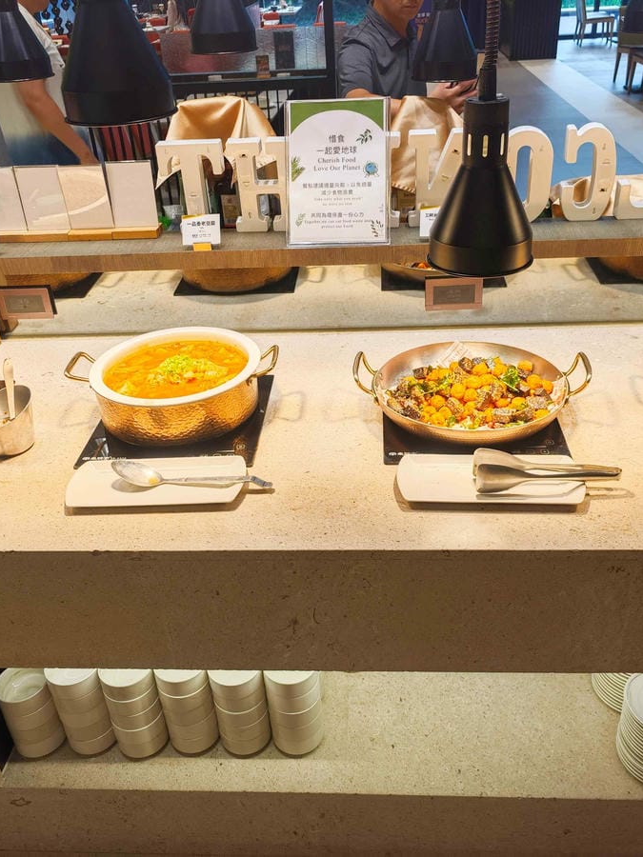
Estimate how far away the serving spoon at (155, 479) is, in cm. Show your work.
Opposite edges: (112, 469), (272, 489)
Actual size across the view ≈ 25.2 cm
Apparent size = sqrt((272 - 112)^2 + (489 - 469)^2) = 161 px
Focal length ≈ 760 px
Depth = focal length * actual size / apparent size = 760 * 25.2 / 161 = 119.0 cm
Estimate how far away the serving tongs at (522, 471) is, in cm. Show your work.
Opposite edges: (472, 471), (621, 471)
Actual size across the view ≈ 22.3 cm
Apparent size = 621 - 472 = 149 px
Depth = focal length * actual size / apparent size = 760 * 22.3 / 149 = 113.7 cm
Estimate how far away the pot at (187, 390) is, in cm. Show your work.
Opposite edges: (70, 379), (278, 346)
Actual size across the view ≈ 39.1 cm
Apparent size = sqrt((278 - 70)^2 + (379 - 346)^2) = 211 px
Depth = focal length * actual size / apparent size = 760 * 39.1 / 211 = 140.8 cm
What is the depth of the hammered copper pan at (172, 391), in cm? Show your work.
Opposite edges: (80, 382), (277, 345)
Actual size across the view ≈ 37.1 cm
Apparent size = sqrt((277 - 80)^2 + (382 - 345)^2) = 200 px
Depth = focal length * actual size / apparent size = 760 * 37.1 / 200 = 141.0 cm
